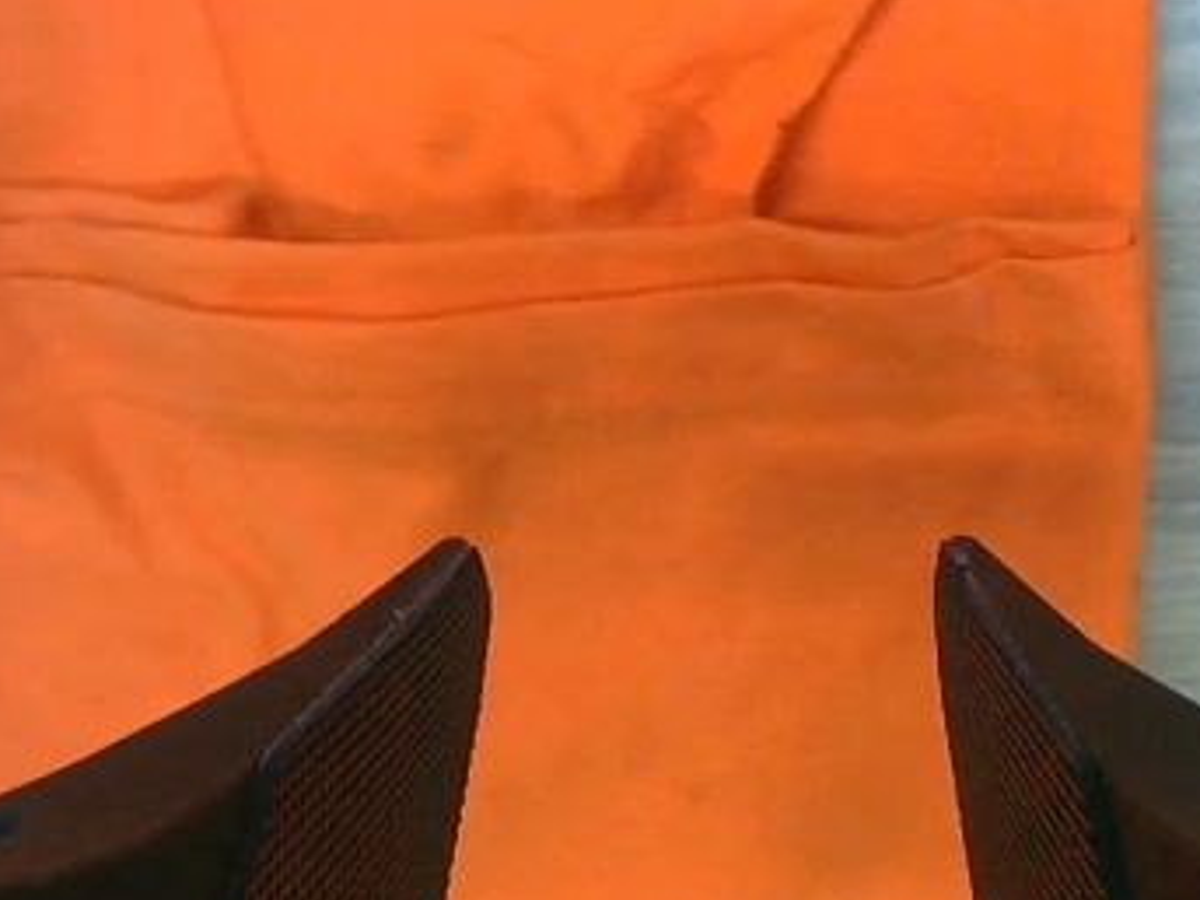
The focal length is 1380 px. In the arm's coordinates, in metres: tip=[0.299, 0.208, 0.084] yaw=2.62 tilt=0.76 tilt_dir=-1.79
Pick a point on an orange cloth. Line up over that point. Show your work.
Orange cloth: pixel (505, 33)
Spot straight below the gripper: (829, 459)
Error right in the image ≈ -0.049 m
Error up in the image ≈ 0.065 m
Image right, in the arm's axes = (cos(yaw), sin(yaw)) = (cos(2.62), sin(2.62)) = (-0.867, 0.498)
Image up, in the arm's axes = (-sin(yaw), cos(yaw)) = (-0.498, -0.867)
Move = error right * image right + error up * image up = -0.049 * (-0.867, 0.498) + 0.065 * (-0.498, -0.867) = (0.010, -0.081) m
New position = tip + move = (0.299, 0.208) + (0.010, -0.081) = (0.309, 0.127) m
Length of the move = sqrt(0.010^2 + (-0.081)^2) = 0.082 m
Already lined up (within 0.02 m)? 0.082 >= 0.02, so no
